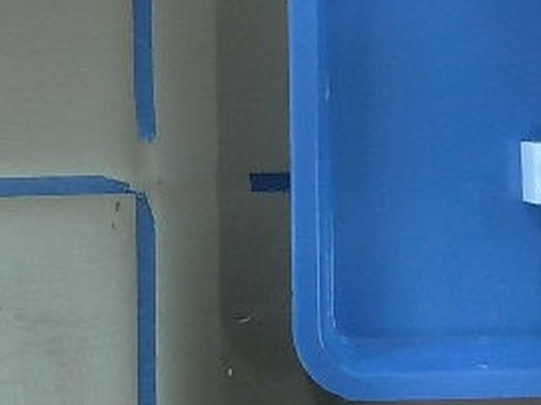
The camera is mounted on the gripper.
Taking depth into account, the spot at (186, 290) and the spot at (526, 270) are 7.3in apart.
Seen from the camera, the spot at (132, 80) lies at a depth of 19.2in.
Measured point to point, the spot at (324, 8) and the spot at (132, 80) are 4.3in apart.
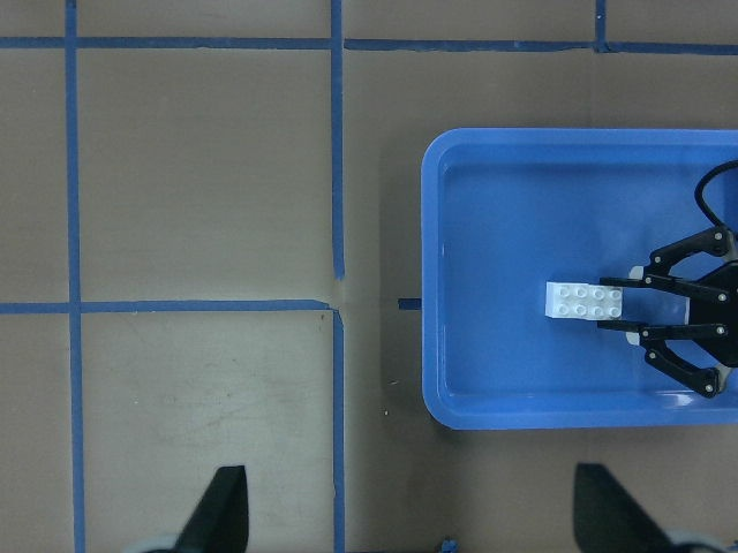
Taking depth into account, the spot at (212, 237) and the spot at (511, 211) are 11.0in apart.
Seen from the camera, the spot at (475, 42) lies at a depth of 19.6in.
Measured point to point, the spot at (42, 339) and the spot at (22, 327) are 0.8in apart.
